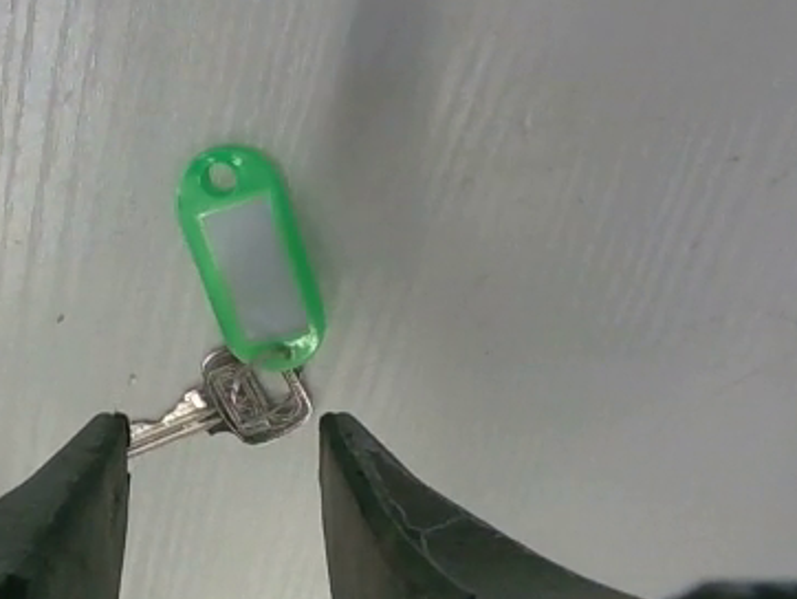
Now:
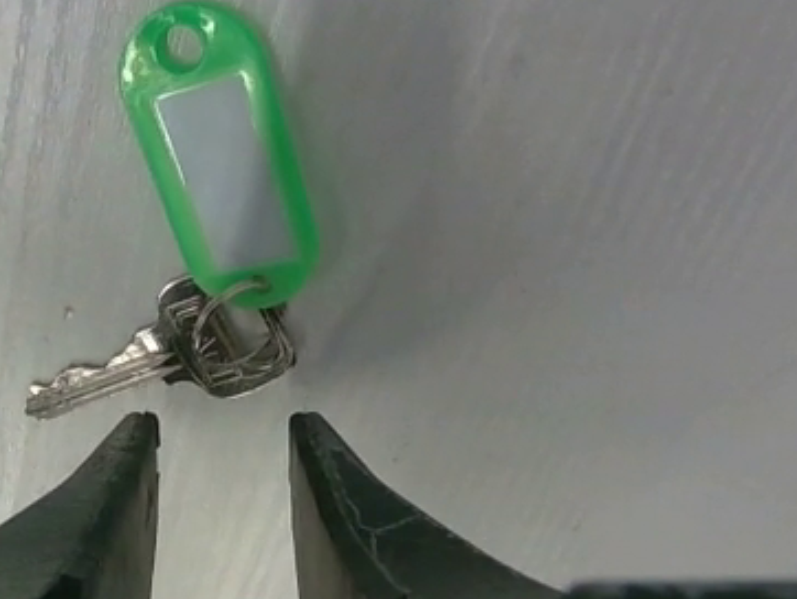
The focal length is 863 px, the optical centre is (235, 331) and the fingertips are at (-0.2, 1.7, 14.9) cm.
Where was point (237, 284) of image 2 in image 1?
[264, 353]
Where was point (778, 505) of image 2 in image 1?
[707, 523]
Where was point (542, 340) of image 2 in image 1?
[504, 390]
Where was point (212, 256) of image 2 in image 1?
[244, 331]
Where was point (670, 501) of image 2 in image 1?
[620, 520]
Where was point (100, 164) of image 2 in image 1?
[158, 263]
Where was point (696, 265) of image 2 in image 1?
[616, 330]
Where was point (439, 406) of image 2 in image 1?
[429, 443]
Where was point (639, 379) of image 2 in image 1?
[583, 421]
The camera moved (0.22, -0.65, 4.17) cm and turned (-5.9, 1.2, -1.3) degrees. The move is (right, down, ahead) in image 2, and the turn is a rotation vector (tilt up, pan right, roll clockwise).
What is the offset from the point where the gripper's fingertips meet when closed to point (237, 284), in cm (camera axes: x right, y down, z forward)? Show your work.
Same point in image 1: (264, 353)
Lens distortion: small
With the camera's turn undone = (264, 353) rotated by (5.9, -1.2, 1.3) degrees = (246, 264)
Parallax in y = 264 - 284 = -20 px
Pixels from centre = 264 - 331 = -67 px
Depth = (focal length · move down - pixels from centre · move ahead) / parallax = (863 · (-0.65) - (-67) · 4.17) / (-20) = (-560.95 - (-279.39)) / (-20) = -281.56 / (-20) = 14.1 cm
Right of the camera = (x - centre x) · depth / focal length = (237 - 235) · 14.1 / 863 = 0.0 cm
Down from the camera = (y - centre y) · depth / focal length = (284 - 331) · 14.1 / 863 = -0.8 cm
From the fingertips = (right, down, depth) - fingertips = (0.0, -0.8, 14.1) - (-0.2, 1.7, 14.9) = (0.2, -2.5, -0.8) cm
Would the fingertips close on that exact spot? no
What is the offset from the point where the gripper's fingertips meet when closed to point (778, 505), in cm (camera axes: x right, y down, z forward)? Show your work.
Same point in image 1: (707, 523)
Lens distortion: small
With the camera's turn undone = (707, 523) rotated by (5.9, -1.2, 1.3) degrees = (672, 440)
Parallax in x = 672 - 778 = -106 px
Pixels from centre = 672 - 235 = 437 px
Depth = (focal length · move right - pixels from centre · move ahead) / parallax = (863 · 0.22 - 437 · 4.17) / (-106) = (189.86 - 1822.29) / (-106) = -1632.43 / (-106) = 15.4 cm
Right of the camera = (x - centre x) · depth / focal length = (778 - 235) · 15.4 / 863 = 9.7 cm
Down from the camera = (y - centre y) · depth / focal length = (505 - 331) · 15.4 / 863 = 3.1 cm
From the fingertips = (right, down, depth) - fingertips = (9.7, 3.1, 15.4) - (-0.2, 1.7, 14.9) = (9.9, 1.4, 0.5) cm
Would the fingertips close on that exact spot? no
